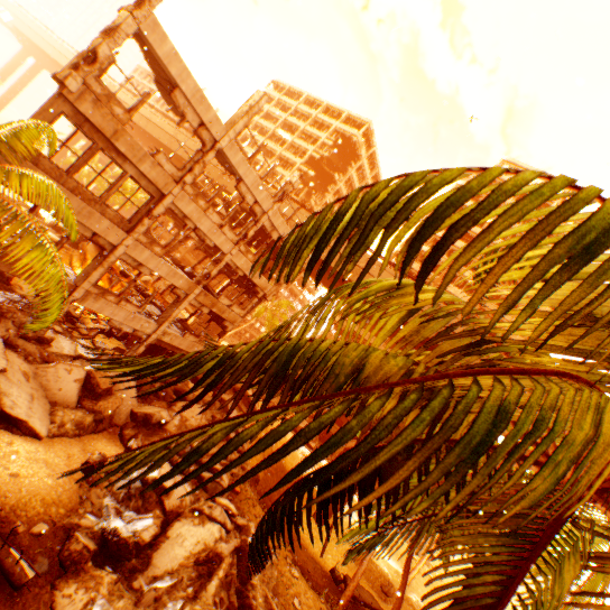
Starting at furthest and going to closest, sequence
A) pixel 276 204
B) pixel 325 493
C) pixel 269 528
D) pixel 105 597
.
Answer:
pixel 276 204 → pixel 105 597 → pixel 269 528 → pixel 325 493

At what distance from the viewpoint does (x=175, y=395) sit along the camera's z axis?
2202cm

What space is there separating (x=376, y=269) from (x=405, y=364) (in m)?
29.8

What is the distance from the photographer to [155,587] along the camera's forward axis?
32.6 ft

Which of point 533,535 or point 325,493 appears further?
point 533,535

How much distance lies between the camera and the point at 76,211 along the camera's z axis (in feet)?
45.3

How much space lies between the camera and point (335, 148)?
68.3 metres

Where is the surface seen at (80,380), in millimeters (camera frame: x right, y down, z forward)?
(-9502, 3246, 15338)

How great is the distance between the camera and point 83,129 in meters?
12.7

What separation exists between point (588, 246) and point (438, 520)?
162 inches

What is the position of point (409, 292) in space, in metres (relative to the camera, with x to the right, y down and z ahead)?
(1.10, -0.13, 3.74)

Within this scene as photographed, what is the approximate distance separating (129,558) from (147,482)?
7.67 ft

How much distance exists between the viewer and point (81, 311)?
70.4ft

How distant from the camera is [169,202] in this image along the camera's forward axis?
16052 millimetres

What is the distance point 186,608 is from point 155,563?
2.16 metres

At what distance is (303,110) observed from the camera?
6584 cm

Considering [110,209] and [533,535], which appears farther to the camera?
[110,209]

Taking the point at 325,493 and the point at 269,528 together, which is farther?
the point at 269,528

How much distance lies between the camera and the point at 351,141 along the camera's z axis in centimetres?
5953

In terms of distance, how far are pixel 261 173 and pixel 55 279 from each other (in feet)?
192

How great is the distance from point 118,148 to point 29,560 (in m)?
12.9

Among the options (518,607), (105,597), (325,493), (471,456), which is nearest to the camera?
(471,456)

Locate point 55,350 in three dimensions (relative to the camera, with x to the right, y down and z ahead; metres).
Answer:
(-11.01, 2.05, 16.13)
